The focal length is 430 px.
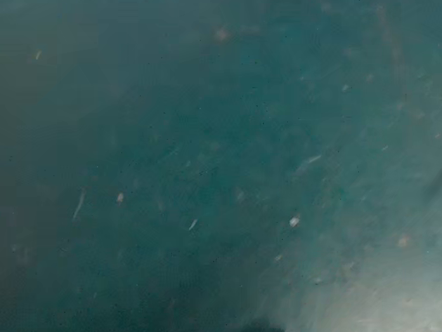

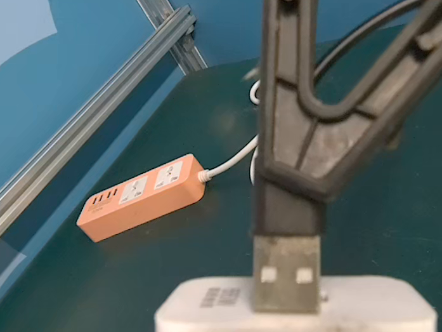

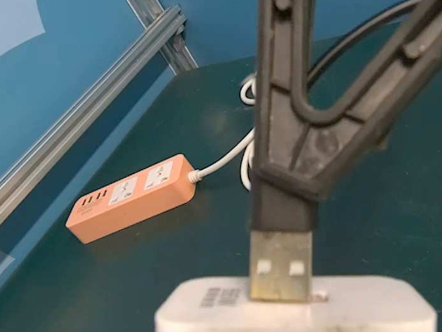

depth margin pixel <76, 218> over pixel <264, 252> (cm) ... 44.8
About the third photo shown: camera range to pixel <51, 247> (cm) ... 55.4
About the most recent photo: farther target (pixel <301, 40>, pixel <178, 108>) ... pixel <178, 108>
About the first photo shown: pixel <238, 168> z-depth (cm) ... 21.4
